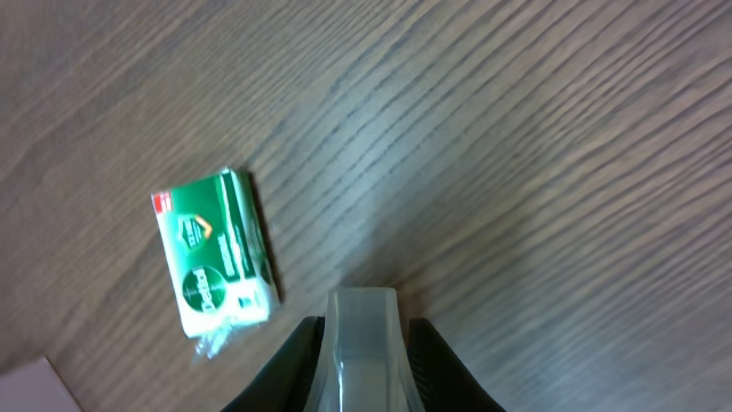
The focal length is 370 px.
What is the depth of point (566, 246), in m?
0.210
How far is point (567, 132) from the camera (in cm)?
20.7
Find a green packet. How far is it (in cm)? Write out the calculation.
Position in the image: (224, 290)
Opposite edges: (198, 181), (233, 326)
Size in the image = √((233 − 198)² + (326 − 181)²) = 149 px
Actual size ≈ 8.5 cm
Depth = focal length × actual size / size in the image = 370 × 8.5 / 149 = 21.1 cm
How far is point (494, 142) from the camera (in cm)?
21.3
